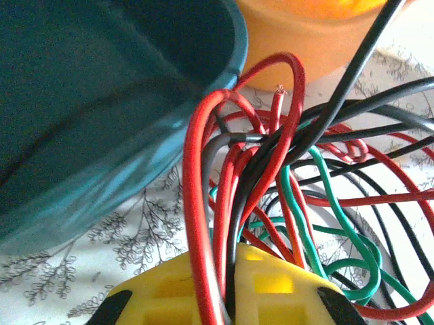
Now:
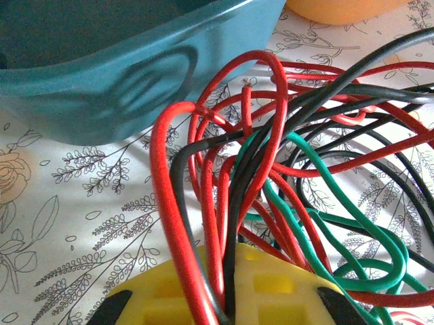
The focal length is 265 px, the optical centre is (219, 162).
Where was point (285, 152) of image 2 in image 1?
hidden
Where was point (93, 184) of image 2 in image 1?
[35, 290]
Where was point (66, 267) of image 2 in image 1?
out of view
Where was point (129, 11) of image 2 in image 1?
[72, 91]
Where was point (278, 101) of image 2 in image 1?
moved
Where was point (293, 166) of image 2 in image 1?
hidden
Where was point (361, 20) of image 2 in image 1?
hidden
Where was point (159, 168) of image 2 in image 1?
moved
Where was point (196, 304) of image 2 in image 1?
on the gripper
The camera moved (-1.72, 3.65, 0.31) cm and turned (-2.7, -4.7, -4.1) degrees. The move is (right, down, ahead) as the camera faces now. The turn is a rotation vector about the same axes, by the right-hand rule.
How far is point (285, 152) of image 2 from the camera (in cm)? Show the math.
Match in image 1: hidden, so can't triangulate
Depth ≈ 13.7 cm
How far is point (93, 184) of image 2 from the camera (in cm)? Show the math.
Match in image 1: (35, 290)
Lens distortion: small
Without the rotation = (35, 290) rotated by (2.7, 4.7, 4.1) degrees = (61, 257)
Shift in y = 257 − 184 = 73 px
Pixels from centre = 257 − 162 = 95 px
Depth = (focal length × move down − pixels from centre × move ahead) ÷ shift = (265 × 3.65 − 95 × 0.31) ÷ 73 = (967.25 − 29.45) ÷ 73 = 937.8 ÷ 73 = 12.8 cm
